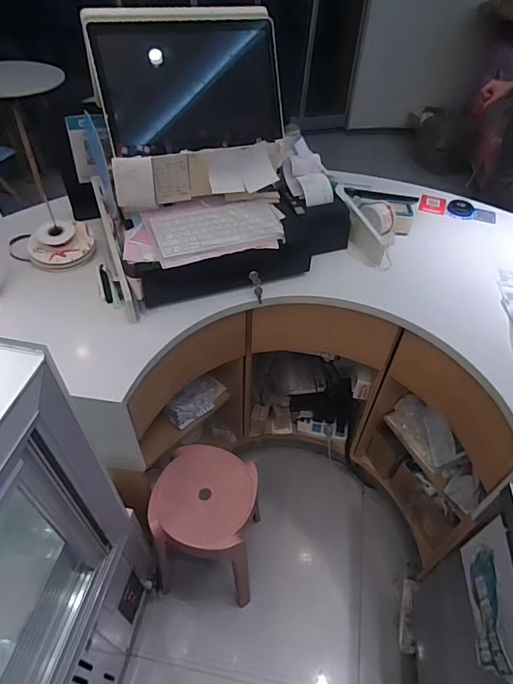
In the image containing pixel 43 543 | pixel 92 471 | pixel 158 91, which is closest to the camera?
pixel 92 471

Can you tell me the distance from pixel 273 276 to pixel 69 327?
55.0 cm

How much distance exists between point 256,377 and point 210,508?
1.695 feet

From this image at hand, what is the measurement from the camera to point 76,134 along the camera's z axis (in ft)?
3.589

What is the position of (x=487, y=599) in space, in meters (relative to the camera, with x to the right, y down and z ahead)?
(0.418, 0.465, 0.761)

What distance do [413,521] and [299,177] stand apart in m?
1.055

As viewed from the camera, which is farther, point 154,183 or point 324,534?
point 324,534

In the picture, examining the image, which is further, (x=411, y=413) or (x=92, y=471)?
(x=411, y=413)

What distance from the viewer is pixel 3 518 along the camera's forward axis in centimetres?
118.1

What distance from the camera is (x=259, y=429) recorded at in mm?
1556

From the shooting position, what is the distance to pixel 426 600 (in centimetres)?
118.2

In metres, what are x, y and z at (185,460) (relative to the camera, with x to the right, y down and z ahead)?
(-0.198, 0.330, 1.187)

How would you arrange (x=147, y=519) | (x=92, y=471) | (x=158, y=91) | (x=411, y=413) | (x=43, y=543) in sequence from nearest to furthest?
(x=92, y=471) < (x=158, y=91) < (x=147, y=519) < (x=411, y=413) < (x=43, y=543)

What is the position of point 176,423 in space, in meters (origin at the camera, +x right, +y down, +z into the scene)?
(-0.241, 0.244, 1.281)

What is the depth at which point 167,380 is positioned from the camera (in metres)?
1.017

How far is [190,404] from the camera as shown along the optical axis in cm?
128.4

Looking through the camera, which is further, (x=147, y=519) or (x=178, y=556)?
(x=178, y=556)

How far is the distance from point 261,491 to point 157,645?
1.752ft

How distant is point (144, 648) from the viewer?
46.82 inches

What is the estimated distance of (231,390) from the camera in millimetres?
1418

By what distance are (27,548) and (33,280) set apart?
0.795m

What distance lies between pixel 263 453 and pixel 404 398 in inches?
22.59

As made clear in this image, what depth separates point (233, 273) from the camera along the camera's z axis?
0.994m
